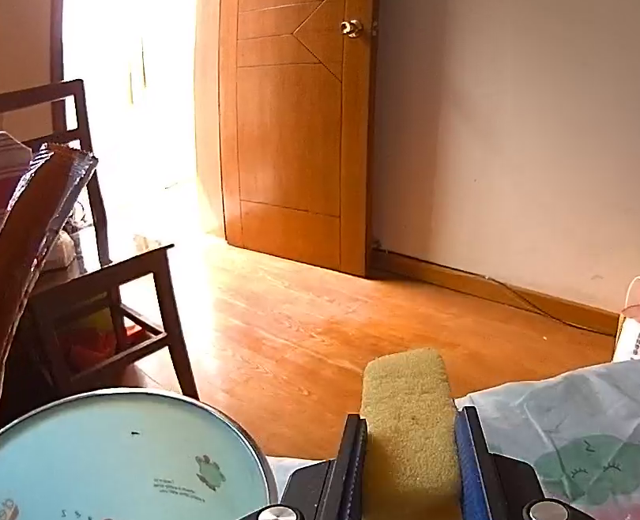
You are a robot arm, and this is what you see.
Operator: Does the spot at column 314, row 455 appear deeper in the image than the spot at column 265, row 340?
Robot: No.
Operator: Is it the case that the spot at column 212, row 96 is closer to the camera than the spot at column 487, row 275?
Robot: No.
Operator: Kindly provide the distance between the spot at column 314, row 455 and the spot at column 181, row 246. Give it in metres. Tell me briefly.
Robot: 1.60 m
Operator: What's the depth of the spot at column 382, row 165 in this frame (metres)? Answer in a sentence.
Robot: It's roughly 1.87 m from the lens.
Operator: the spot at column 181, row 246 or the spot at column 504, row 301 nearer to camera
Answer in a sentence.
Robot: It's the spot at column 504, row 301.
